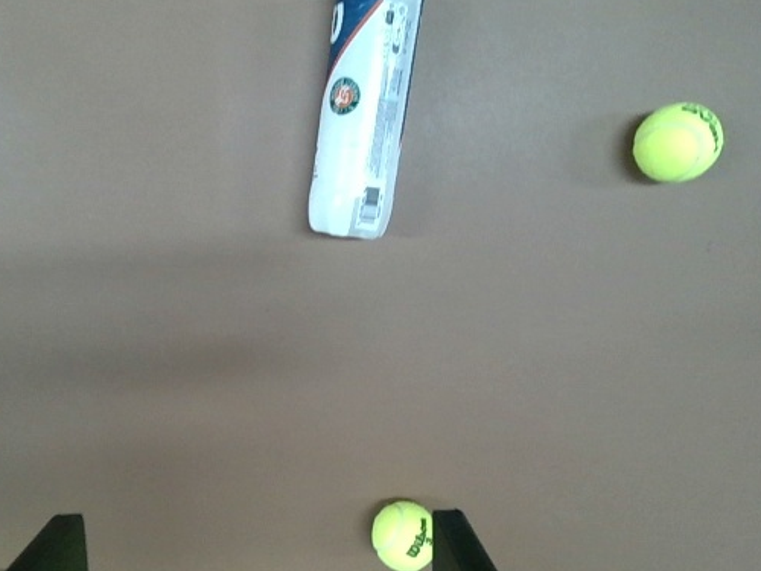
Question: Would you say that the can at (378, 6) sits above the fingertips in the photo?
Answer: yes

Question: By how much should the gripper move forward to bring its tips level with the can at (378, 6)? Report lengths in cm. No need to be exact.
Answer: 33

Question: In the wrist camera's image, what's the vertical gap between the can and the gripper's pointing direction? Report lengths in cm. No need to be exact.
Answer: up: 26

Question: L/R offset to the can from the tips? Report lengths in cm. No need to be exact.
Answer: right: 8

